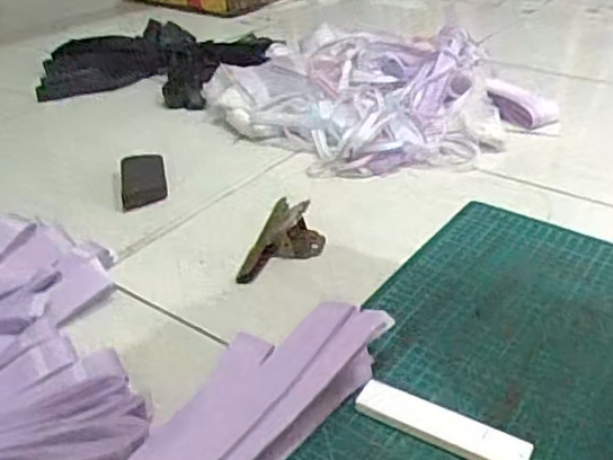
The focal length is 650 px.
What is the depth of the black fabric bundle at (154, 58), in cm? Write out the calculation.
Opposite edges: (51, 52), (259, 64)
Physical span ~ 33.6 cm
Span in pixels = sqrt((259 - 51)**2 + (64 - 52)**2) = 208 px
Distance from the camera = focal length * physical span / span in pixels = 650 * 33.6 / 208 = 105.0 cm
